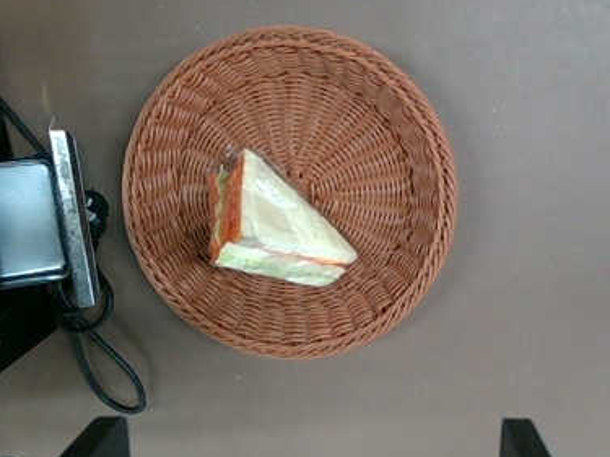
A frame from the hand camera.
1. With only a small cloth at hand, which would be easier to cover completely, the sandwich near (x=267, y=233) or the basket weave near (x=309, y=98)?
A) the sandwich
B) the basket weave
A
2. Would you advise leaving a bigger empty area for the sandwich near (x=267, y=233) than for the basket weave near (x=309, y=98) on a desk?
A) yes
B) no
B
